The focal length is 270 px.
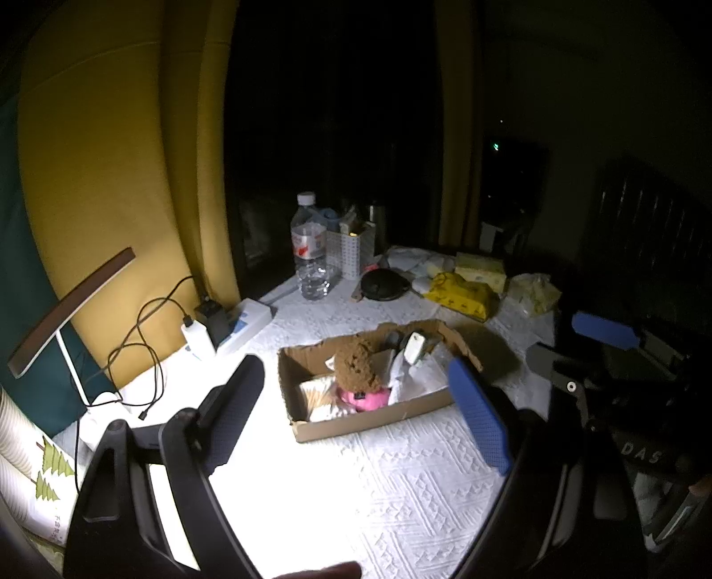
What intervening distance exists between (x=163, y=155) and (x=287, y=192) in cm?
37.7

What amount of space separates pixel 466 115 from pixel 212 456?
39.63 inches

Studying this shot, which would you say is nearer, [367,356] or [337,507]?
[337,507]

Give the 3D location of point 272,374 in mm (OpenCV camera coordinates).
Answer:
(-130, 139, 406)

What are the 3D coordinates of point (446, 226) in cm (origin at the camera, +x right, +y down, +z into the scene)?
(34.5, -22.5, 95.7)

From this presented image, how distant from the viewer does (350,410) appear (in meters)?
0.316

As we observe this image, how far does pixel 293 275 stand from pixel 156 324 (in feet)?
1.195

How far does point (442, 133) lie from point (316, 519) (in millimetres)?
1017

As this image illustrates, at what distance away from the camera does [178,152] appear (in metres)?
0.275

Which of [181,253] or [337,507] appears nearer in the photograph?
[337,507]

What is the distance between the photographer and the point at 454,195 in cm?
89.4

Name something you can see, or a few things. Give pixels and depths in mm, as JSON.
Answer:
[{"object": "shallow cardboard box", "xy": [378, 421], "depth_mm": 316}, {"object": "brown curly plush toy", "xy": [358, 368], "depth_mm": 338}]

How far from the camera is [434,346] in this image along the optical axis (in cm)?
37.0

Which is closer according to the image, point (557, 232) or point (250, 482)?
point (250, 482)

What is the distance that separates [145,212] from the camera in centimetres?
26.3

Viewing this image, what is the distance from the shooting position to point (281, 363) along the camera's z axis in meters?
0.361

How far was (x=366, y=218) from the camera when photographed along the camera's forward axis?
693 mm

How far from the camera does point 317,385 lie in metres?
0.341
